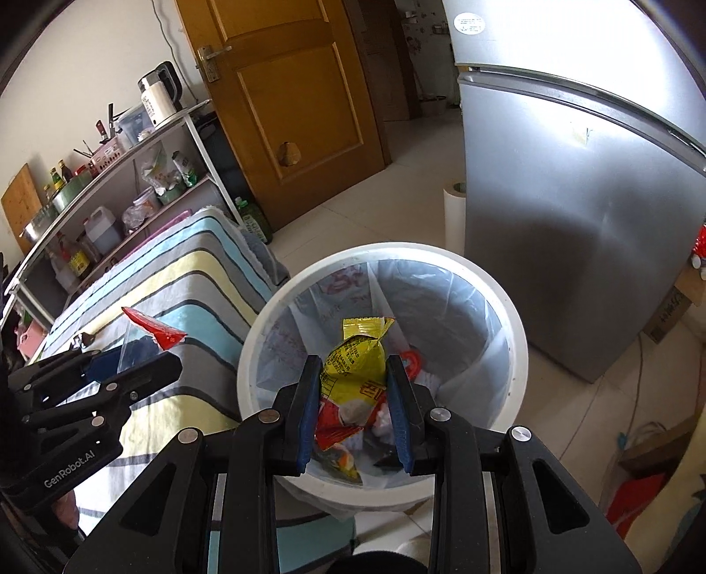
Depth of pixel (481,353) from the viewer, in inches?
Approx. 9.4 in

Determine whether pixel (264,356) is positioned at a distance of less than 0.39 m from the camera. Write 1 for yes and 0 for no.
1

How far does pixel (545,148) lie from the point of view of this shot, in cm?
Approx. 29.7 cm

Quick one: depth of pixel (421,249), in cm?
Approx. 26.6 cm

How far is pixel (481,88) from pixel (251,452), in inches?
Approx. 20.8 in

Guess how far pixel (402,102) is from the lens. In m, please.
Approx. 2.160 m

